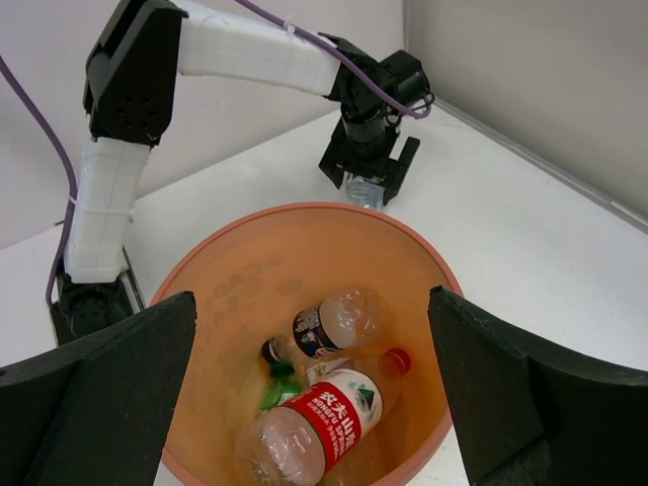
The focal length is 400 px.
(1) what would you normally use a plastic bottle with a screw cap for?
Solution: it's normally used for storing and drinking water or other drinks.
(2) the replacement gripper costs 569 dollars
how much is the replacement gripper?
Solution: 569 dollars
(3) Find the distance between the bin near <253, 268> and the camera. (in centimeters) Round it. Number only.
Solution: 39
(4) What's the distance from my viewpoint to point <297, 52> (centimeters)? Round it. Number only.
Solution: 42
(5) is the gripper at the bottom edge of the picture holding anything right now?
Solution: no, its two black fingers are open with nothing gripped between them.
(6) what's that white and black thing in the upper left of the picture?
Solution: it's a robot arm with white segments and black joints.
